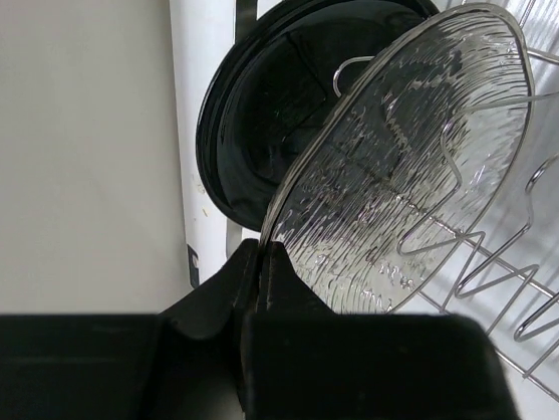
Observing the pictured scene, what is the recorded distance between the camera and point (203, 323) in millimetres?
73

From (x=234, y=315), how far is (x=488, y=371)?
0.178 feet

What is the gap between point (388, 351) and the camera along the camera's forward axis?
32 millimetres

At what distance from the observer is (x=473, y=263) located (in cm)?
26.8

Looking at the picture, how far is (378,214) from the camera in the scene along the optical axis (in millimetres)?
180

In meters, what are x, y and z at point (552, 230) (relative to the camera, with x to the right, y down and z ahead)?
(0.154, 0.012, 0.220)

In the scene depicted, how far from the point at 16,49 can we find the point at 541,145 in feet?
1.47

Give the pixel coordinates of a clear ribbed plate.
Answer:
[415, 151]

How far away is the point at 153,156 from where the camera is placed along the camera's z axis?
549mm

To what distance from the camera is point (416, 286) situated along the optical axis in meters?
0.24

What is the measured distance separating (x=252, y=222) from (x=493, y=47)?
0.14 meters

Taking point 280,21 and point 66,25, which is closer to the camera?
point 280,21

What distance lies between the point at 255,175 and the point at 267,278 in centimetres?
11.1

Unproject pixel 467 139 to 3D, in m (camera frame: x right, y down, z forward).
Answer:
(0.090, -0.034, 0.187)

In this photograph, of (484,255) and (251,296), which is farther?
(484,255)

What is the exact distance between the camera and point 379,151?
15.8cm

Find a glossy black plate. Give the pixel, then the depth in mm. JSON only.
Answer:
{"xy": [264, 111], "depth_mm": 184}

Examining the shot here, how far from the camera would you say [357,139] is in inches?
5.75

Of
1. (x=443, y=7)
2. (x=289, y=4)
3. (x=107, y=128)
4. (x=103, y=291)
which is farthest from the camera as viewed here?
(x=103, y=291)
